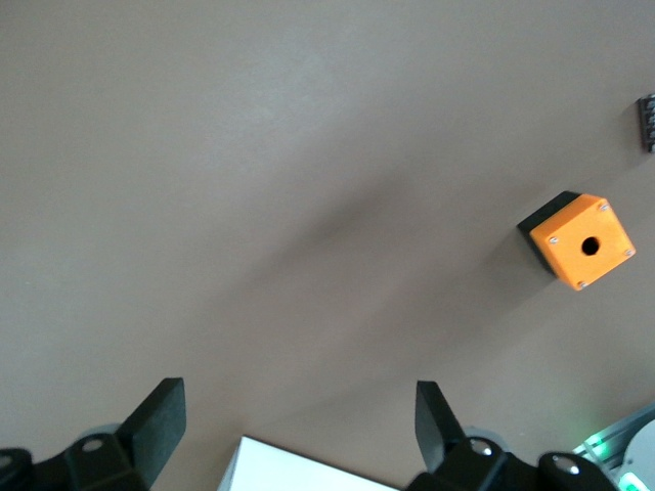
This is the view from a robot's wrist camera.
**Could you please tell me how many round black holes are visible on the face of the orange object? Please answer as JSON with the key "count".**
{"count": 1}

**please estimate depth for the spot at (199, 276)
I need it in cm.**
~48 cm.

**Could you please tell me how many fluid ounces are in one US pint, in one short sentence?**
There are 16 US fluid ounces in one US pint.

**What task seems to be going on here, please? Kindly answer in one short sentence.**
A robot gripper seems to be hovering over a surface, perhaps getting ready to pick something up.

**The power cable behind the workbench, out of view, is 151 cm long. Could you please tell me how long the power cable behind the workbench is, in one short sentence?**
The power cable behind the workbench is 151 cm long.

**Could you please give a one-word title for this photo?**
Gripper

